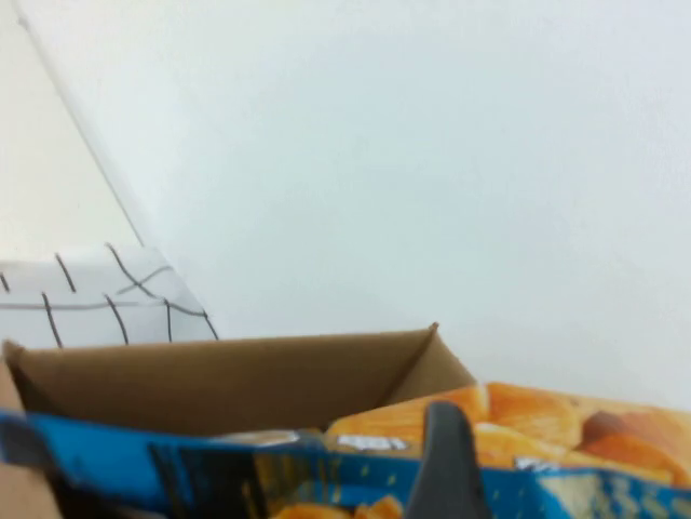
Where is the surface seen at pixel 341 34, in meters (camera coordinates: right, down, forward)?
(-0.001, -0.139, 0.383)

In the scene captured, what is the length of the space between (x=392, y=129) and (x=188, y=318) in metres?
0.21

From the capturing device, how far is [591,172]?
272mm

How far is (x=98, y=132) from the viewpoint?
61.4 cm

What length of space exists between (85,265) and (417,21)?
0.948ft

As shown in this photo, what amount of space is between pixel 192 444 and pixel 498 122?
21.8cm

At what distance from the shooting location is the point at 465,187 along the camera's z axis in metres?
0.32

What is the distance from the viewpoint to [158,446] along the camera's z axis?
0.15m

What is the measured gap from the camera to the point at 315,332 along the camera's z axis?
0.40m

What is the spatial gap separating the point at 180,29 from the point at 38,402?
387 mm

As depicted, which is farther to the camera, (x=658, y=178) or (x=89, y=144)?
(x=89, y=144)

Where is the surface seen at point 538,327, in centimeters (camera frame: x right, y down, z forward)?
(8.6, 2.3, 29.1)

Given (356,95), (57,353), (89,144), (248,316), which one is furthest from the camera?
(89,144)

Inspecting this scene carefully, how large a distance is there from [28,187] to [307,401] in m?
0.35

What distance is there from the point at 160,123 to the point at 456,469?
495 millimetres

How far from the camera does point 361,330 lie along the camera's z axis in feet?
1.23

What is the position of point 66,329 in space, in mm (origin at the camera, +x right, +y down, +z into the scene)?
(-169, 34, 402)

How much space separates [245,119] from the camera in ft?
1.48

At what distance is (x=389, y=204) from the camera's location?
35.8 cm

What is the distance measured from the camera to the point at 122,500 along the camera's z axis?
15.4 centimetres

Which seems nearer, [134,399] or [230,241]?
[134,399]

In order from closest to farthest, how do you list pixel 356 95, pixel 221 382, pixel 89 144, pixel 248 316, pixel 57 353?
pixel 57 353 < pixel 221 382 < pixel 356 95 < pixel 248 316 < pixel 89 144

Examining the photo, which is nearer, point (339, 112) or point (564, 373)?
point (564, 373)
